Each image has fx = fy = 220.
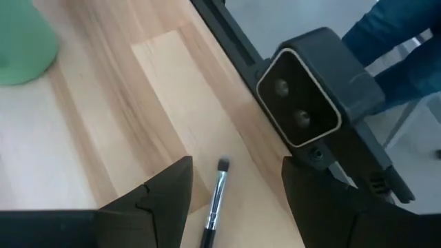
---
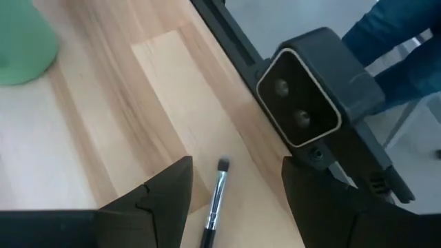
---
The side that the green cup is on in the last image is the left.
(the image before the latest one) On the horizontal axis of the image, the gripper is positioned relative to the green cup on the right.
